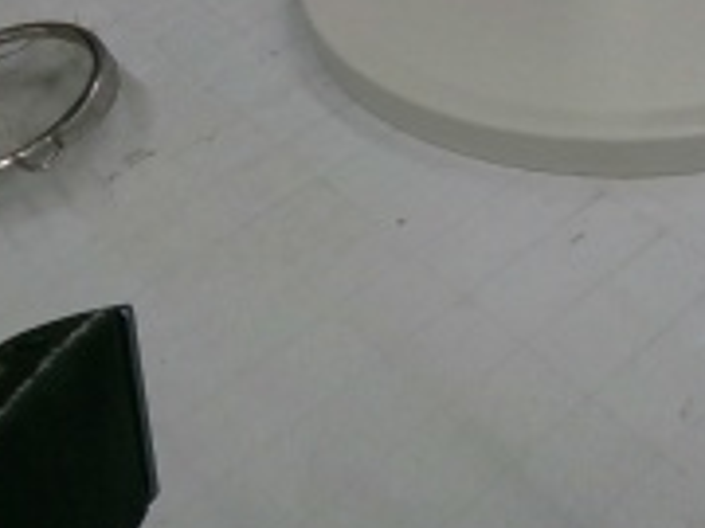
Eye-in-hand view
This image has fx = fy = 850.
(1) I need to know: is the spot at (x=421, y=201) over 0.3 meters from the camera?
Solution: No.
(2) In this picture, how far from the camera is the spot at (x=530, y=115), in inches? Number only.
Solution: 8.6
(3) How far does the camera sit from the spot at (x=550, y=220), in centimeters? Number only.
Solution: 20.8
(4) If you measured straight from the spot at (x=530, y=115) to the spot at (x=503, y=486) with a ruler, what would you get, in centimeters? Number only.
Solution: 10.1
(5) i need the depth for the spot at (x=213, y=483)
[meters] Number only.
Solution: 0.177
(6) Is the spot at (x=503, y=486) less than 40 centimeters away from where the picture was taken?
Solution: Yes.
